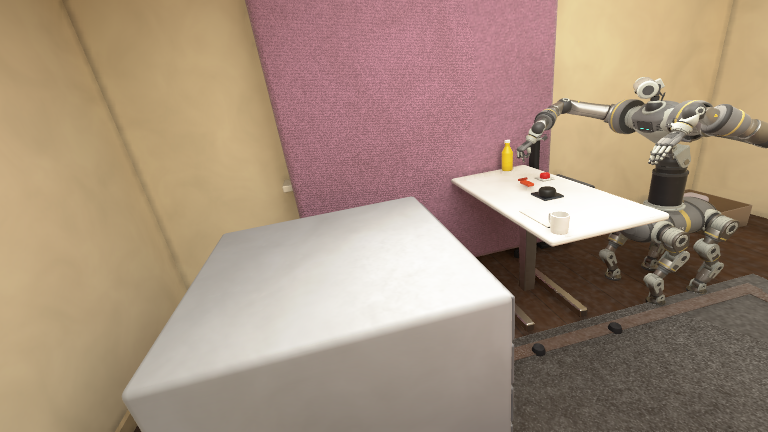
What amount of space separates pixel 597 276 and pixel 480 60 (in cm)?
173.1

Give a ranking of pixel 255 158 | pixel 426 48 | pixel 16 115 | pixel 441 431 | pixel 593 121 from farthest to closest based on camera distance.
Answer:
pixel 593 121, pixel 255 158, pixel 426 48, pixel 16 115, pixel 441 431

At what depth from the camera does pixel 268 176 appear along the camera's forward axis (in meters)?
2.444

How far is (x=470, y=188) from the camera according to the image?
2.166 m

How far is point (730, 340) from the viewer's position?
5.598 feet

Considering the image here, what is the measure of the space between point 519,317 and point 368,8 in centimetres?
206.7

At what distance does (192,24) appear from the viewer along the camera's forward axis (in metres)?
2.039

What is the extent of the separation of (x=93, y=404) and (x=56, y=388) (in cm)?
23.0

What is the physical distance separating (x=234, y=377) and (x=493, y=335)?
0.751 meters

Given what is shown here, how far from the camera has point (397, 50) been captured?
2.048 meters

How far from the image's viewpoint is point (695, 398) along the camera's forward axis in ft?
4.780

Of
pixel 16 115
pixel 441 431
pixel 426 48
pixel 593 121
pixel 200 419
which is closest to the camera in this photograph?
pixel 200 419

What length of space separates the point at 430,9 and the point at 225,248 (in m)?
1.813

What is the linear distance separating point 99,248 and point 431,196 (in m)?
2.028

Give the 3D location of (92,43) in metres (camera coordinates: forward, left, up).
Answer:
(1.974, 1.751, 1.036)

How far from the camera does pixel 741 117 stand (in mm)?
1231

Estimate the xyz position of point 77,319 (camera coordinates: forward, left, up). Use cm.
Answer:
(154.6, 144.2, -48.7)

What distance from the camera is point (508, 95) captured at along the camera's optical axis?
228.9cm

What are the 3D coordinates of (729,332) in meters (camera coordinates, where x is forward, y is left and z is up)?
(1.752, -1.843, -0.621)

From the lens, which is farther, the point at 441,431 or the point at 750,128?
the point at 750,128

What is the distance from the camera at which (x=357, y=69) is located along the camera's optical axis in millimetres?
2039

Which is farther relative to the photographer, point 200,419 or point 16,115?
point 16,115

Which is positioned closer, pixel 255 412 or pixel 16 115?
pixel 255 412
